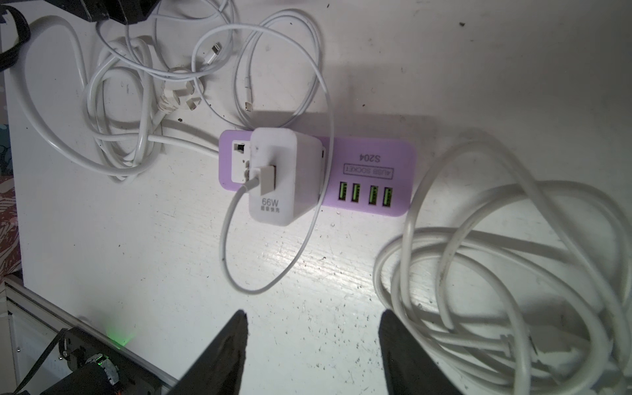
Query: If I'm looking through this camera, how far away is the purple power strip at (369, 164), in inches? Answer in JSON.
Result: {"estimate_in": 6.0}
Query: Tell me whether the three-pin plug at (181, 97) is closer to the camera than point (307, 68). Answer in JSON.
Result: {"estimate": false}
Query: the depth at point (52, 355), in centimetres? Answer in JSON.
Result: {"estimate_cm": 39.4}
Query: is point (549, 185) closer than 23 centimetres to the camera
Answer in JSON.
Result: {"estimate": true}
